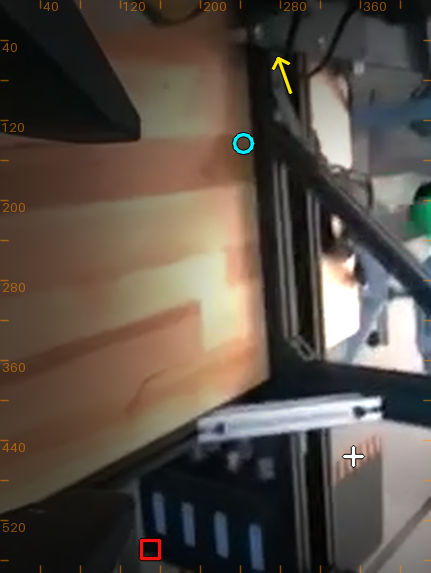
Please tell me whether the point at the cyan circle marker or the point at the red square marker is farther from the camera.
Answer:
Between the point at the cyan circle marker and the point at the red square marker, the greater distance from the camera belongs to the point at the red square marker.
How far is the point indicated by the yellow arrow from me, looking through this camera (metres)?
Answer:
Relative to the camera, the point indicated by the yellow arrow sits at a depth of 0.586 m.
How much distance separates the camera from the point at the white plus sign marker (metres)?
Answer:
The depth of the point at the white plus sign marker is 2.672 m.
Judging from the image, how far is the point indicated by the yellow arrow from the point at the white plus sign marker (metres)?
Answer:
The segment joining the point indicated by the yellow arrow and the point at the white plus sign marker has a length of 2.311 m.
